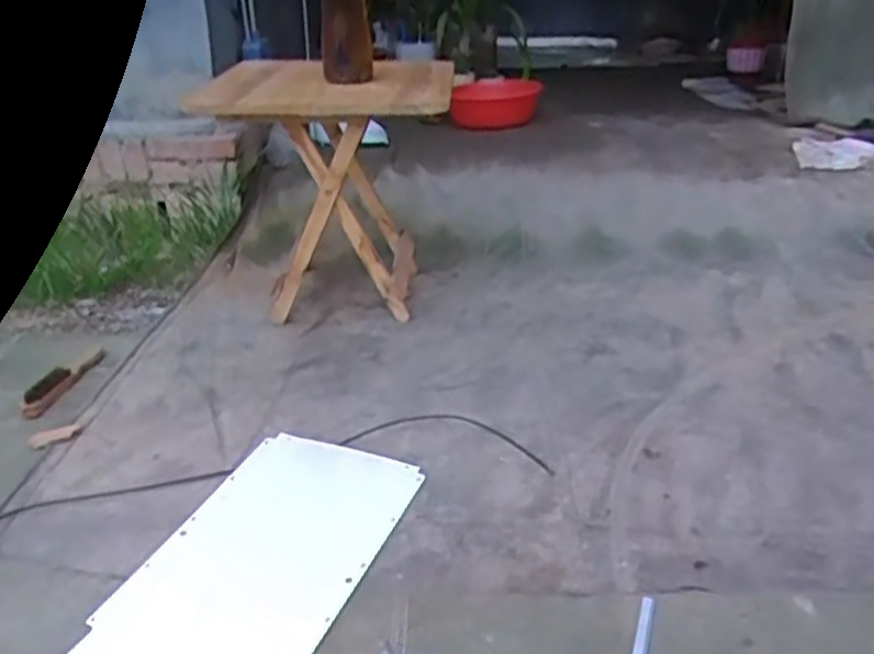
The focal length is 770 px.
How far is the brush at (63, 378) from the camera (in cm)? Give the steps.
Opposite edges: (23, 417), (101, 347)
Physical size across the line of sight ≈ 19.9 cm
Size in the image = √((101 − 23)² + (417 − 347)²) = 105 px
Distance = focal length × physical size / size in the image = 770 × 19.9 / 105 = 145.9 cm
